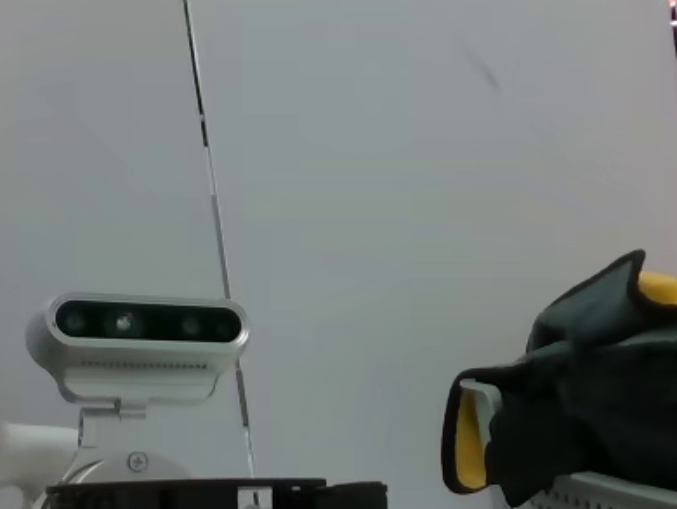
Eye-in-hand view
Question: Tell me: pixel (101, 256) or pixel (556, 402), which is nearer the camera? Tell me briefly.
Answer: Pretty sure it's pixel (556, 402).

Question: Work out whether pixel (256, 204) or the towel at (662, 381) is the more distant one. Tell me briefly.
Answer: Looks like pixel (256, 204).

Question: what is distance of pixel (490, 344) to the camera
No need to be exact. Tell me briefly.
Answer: It's roughly 88 cm from the lens.

